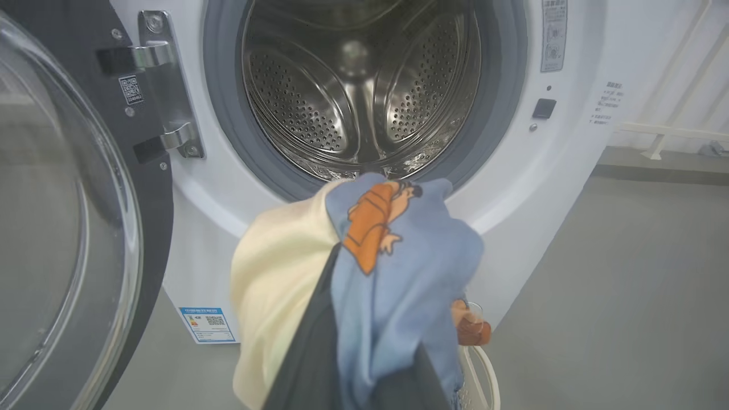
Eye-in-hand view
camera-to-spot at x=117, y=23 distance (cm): 19
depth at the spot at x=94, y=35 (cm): 18
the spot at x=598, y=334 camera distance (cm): 55
